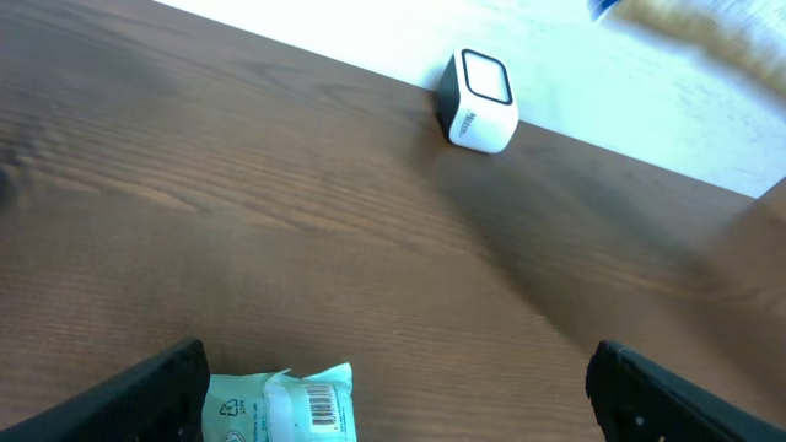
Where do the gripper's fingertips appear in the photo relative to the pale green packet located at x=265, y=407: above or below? Above.
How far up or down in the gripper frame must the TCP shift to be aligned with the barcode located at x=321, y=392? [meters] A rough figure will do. Down 0.10 meters.
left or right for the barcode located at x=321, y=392 Left.
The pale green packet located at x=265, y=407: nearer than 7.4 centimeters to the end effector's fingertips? No.
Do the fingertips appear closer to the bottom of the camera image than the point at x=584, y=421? No.
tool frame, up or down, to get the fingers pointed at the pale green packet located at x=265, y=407 Down.
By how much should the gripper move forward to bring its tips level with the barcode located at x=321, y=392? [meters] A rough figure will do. 0.08 meters.
